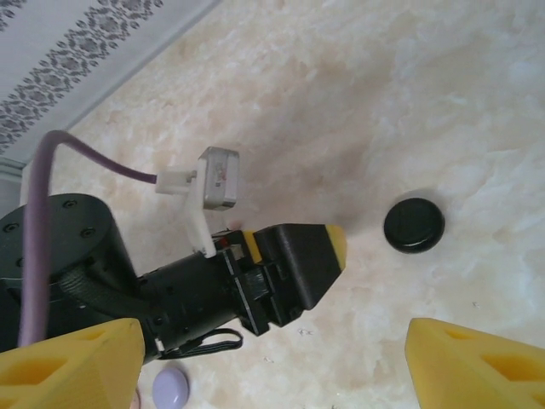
- Which side of the gripper, from the camera's view, would a correct description put the purple disc on, left or right?
- left
- Should an alarm that triggers when the purple disc is left of the gripper in the camera view stay silent?
- no
